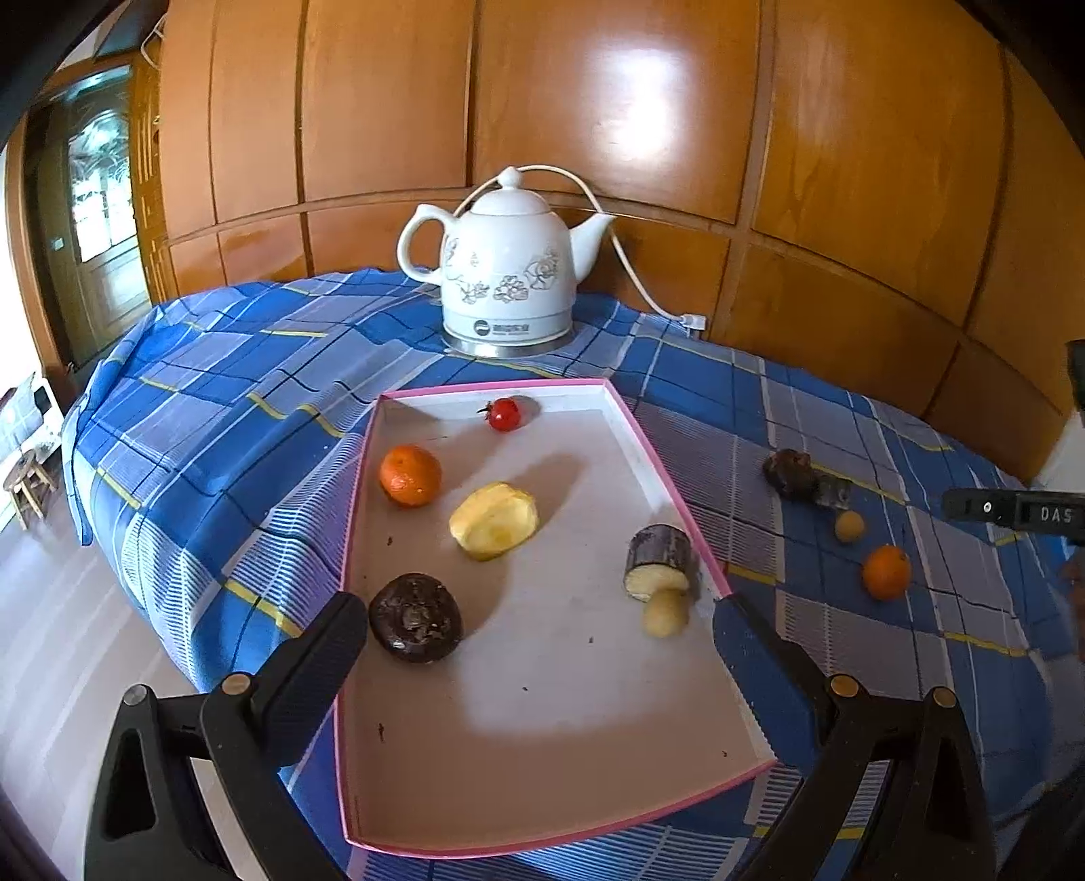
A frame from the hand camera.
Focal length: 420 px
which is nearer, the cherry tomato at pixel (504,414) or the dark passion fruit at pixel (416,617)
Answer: the dark passion fruit
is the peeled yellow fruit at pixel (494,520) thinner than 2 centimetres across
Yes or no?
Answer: no
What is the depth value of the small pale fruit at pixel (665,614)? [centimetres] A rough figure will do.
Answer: about 19 centimetres
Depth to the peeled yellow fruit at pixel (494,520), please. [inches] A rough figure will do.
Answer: about 9 inches
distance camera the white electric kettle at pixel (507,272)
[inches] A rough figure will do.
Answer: about 14 inches
